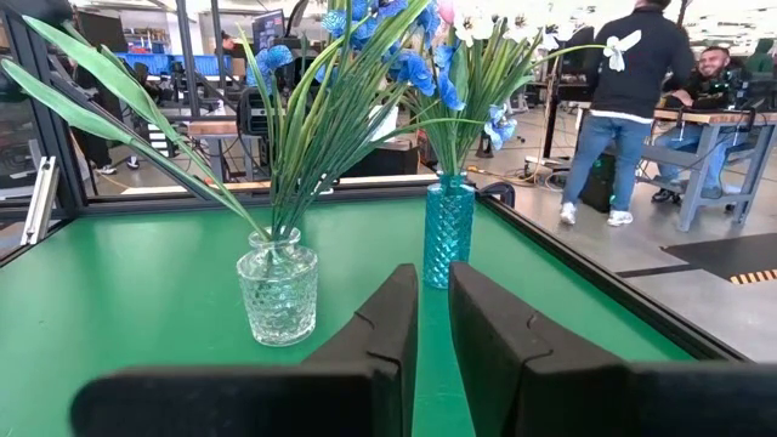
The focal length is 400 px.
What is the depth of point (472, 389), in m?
0.083
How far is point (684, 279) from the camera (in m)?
2.176
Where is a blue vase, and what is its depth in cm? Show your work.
Pixel: (448, 243)
Endpoints: (444, 290), (452, 174)
Size in the image = √((452 − 444)² + (290 − 174)²) = 116 px
True size ≈ 13.2 cm
Distance from the camera = focal length × true size / size in the image = 400 × 13.2 / 116 = 45.5 cm
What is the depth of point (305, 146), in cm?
29.6
